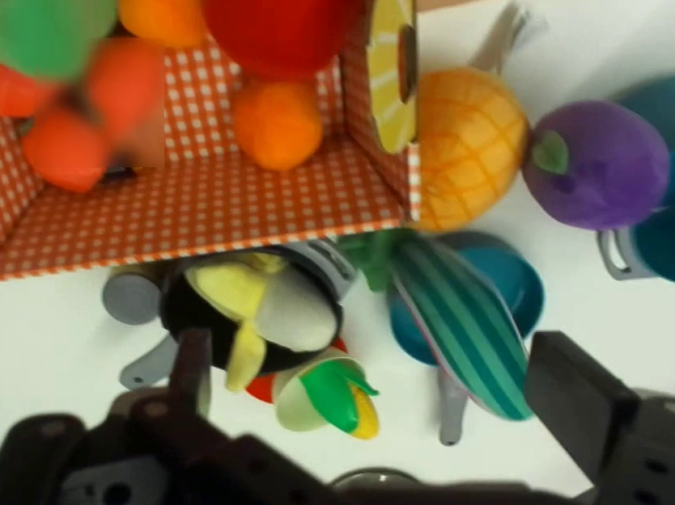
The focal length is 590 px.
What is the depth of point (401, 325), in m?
0.459
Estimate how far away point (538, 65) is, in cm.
37.5
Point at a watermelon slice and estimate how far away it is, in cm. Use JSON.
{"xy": [459, 330], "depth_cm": 32.9}
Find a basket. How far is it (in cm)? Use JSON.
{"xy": [210, 213], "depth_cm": 36.0}
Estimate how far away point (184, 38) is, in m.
0.332
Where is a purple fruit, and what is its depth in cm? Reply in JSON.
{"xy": [597, 163], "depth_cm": 30.9}
